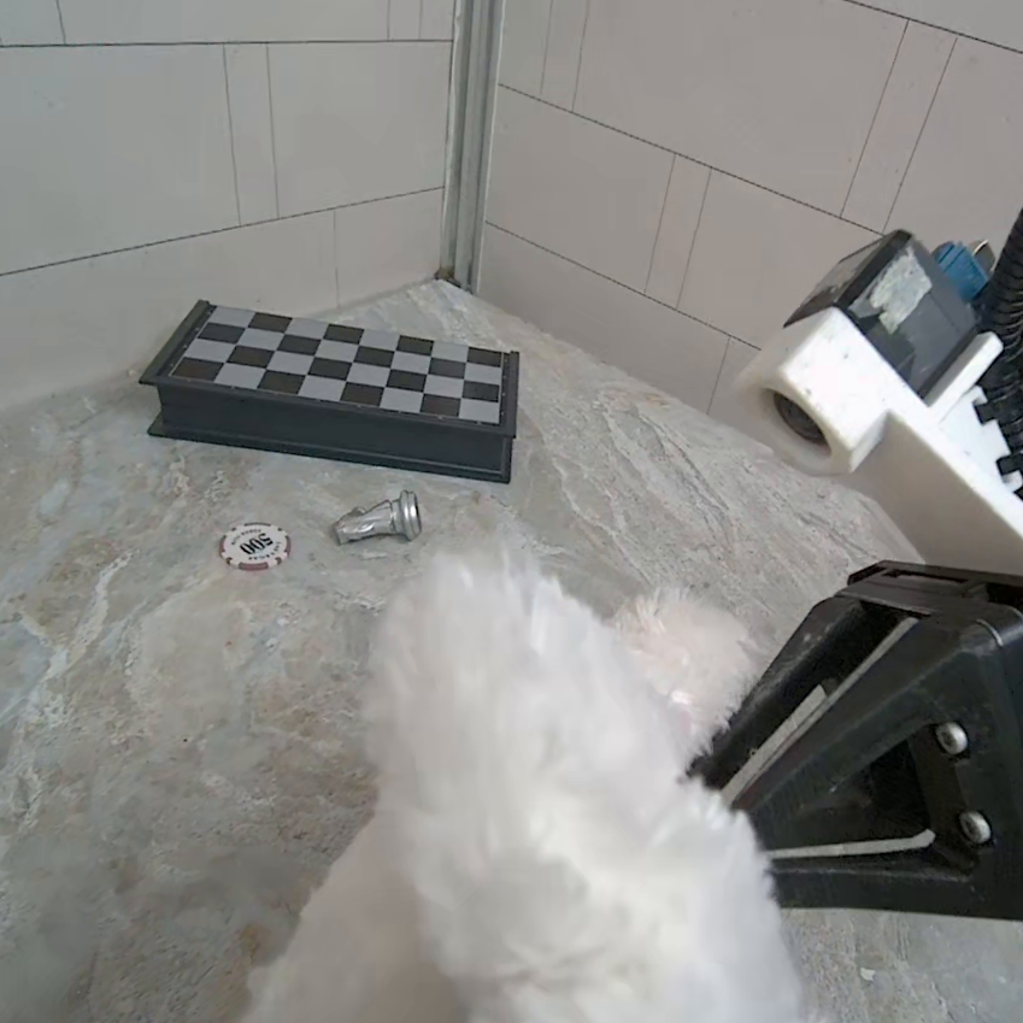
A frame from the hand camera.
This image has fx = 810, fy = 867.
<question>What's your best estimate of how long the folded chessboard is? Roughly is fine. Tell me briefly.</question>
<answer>I make the folded chessboard about 0.25 m.</answer>
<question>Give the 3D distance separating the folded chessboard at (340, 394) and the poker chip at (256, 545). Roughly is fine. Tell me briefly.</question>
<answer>About 0.13 m.</answer>
